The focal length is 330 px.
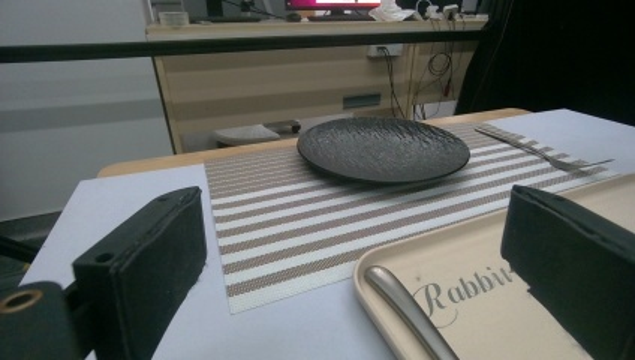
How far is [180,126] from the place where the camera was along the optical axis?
136.4 centimetres

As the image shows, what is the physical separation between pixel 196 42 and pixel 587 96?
1382 millimetres

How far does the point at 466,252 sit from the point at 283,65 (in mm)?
1316

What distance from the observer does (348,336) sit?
0.628 feet

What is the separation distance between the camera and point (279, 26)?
4.063ft

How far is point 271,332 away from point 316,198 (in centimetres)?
15.7

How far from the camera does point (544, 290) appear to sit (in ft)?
0.258

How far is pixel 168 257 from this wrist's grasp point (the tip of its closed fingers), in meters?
0.061

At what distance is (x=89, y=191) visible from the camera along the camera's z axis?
34.7cm

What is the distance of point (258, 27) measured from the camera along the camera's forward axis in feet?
3.976

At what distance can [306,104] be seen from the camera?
60.63 inches

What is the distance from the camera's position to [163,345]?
7.36 inches

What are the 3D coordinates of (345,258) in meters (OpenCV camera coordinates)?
(0.021, 0.061, 0.251)

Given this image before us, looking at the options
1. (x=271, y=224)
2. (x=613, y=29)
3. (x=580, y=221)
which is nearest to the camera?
(x=580, y=221)

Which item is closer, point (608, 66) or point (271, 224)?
point (271, 224)

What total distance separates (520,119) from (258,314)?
22.36 inches

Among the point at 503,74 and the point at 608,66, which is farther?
the point at 503,74

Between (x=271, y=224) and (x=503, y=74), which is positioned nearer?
(x=271, y=224)

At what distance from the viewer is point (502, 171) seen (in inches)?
15.02

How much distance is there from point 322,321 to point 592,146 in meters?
0.481

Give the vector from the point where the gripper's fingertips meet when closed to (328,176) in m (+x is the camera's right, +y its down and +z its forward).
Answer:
(0.002, -0.011, 0.260)

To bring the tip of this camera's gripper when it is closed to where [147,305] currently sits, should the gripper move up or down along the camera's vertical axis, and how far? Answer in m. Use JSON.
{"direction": "down", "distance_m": 0.017}

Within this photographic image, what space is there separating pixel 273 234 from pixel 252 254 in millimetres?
28

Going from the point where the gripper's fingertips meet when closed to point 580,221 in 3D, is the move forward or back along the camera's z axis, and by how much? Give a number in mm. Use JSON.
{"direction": "back", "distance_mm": 43}

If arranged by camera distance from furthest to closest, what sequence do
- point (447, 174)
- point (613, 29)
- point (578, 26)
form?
point (578, 26)
point (613, 29)
point (447, 174)

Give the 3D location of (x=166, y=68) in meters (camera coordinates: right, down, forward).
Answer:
(-0.584, -0.429, 1.249)

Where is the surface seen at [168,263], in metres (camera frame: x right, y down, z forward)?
(-0.033, 0.018, 0.071)
